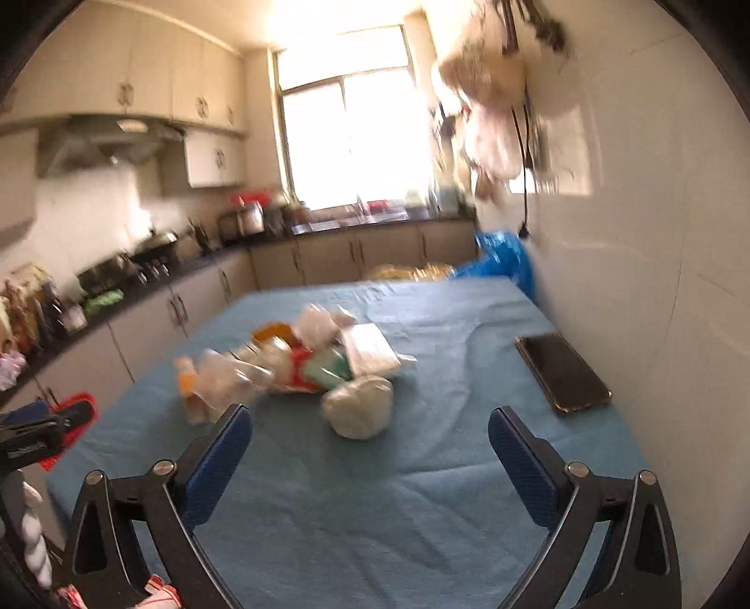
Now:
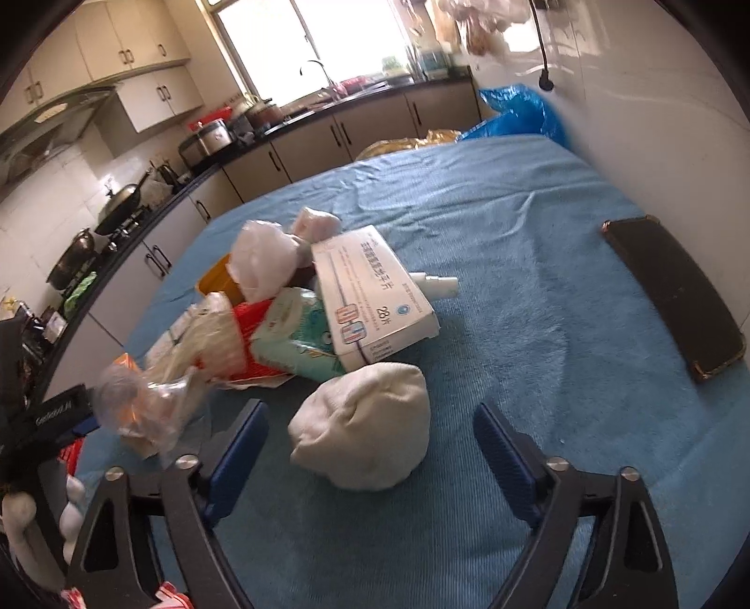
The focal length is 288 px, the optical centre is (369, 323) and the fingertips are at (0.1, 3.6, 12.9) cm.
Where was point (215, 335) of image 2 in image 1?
[279, 359]
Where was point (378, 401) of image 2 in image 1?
[373, 387]
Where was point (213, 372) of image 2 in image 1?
[271, 378]
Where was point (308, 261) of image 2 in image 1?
[336, 336]
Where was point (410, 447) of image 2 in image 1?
[382, 413]
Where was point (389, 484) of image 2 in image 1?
[367, 434]
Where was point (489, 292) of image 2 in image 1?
[433, 369]
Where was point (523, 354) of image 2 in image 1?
[445, 396]
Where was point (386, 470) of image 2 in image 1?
[369, 422]
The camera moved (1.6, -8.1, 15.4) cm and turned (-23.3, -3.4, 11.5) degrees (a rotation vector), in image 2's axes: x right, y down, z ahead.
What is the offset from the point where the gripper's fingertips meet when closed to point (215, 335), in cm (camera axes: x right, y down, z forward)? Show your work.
Same point in image 1: (279, 359)
Lens distortion: too large to triangulate
Estimated depth ≈ 17.7 cm
Right of the camera ≈ -10.5 cm
Down from the camera ≈ 0.8 cm
Offset = (right, down, depth) - fingertips = (-10.5, 0.8, 17.7) - (0.1, 3.6, 12.9) = (-10.6, -2.8, 4.8) cm
Is that point where the fingertips would close? no
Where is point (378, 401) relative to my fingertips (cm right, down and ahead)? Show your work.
Same point in image 1: (373, 387)
Lens distortion: small
Without the rotation = (373, 387) rotated by (23.3, 3.4, -11.5) degrees = (391, 265)
Disparity in y = 265 - 401 = -136 px
Pixels from centre = 265 - 323 = -58 px
Depth = (focal length · move down - pixels from centre · move ahead) / disparity = (288 · (-8.1) - (-58) · 15.4) / (-136) = (-2332.8 - (-893.2)) / (-136) = -1439.6 / (-136) = 10.6 cm
Right of the camera = (x - centre x) · depth / focal length = (378 - 369) · 10.6 / 288 = 0.3 cm
Down from the camera = (y - centre y) · depth / focal length = (401 - 323) · 10.6 / 288 = 2.9 cm
Offset = (right, down, depth) - fingertips = (0.3, 2.9, 10.6) - (0.1, 3.6, 12.9) = (0.2, -0.7, -2.3) cm
Is that point where the fingertips would close? maybe
